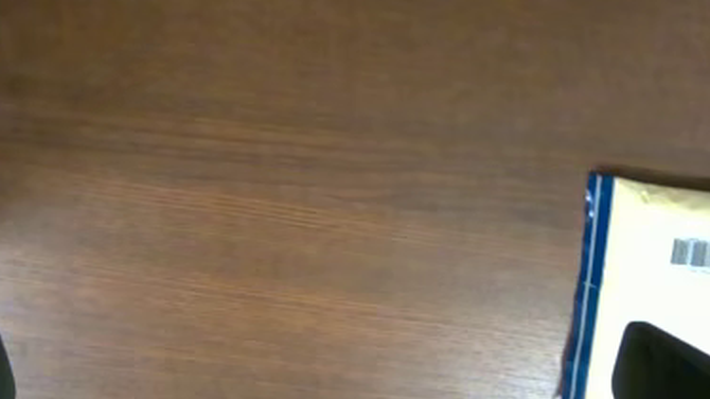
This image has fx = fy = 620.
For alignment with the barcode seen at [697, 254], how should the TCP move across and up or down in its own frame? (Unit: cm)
right: 19.4, down: 11.6
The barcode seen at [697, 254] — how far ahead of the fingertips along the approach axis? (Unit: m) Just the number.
0.185
